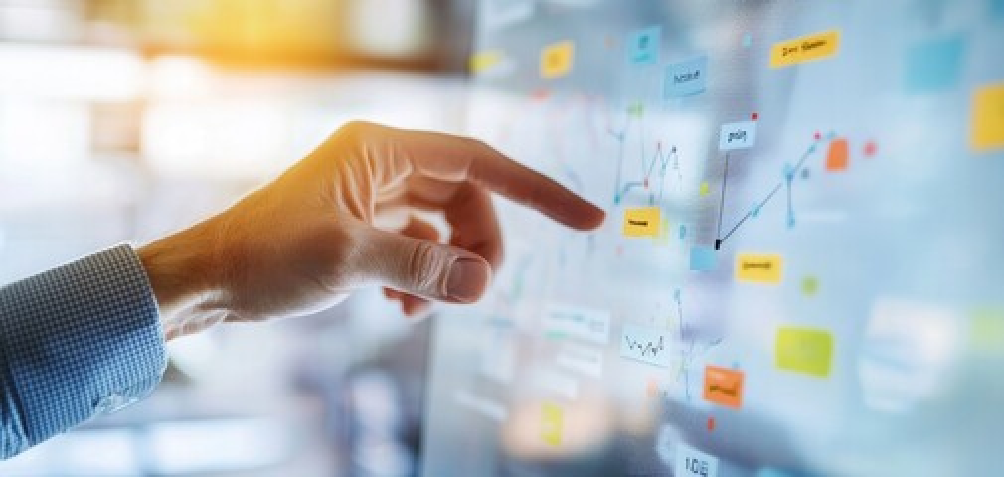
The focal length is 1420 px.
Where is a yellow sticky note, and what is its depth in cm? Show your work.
Position in the image: (806, 48)
Opposite edges: (772, 58), (839, 40)
Span in pixels = √((839 - 772)² + (58 - 40)²) = 69 px
True span ≈ 4.3 cm
Distance from the camera = focal length · true span / span in pixels = 1420 · 4.3 / 69 = 88.5 cm
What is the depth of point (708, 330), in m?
0.936
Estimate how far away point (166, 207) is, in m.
1.268
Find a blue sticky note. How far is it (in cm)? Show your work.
Position in the image: (935, 64)
Opposite edges: (907, 88), (963, 40)
Span in pixels = √((963 - 907)² + (88 - 40)²) = 74 px
True span ≈ 4.2 cm
Distance from the camera = focal length · true span / span in pixels = 1420 · 4.2 / 74 = 80.6 cm
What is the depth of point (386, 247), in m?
0.947
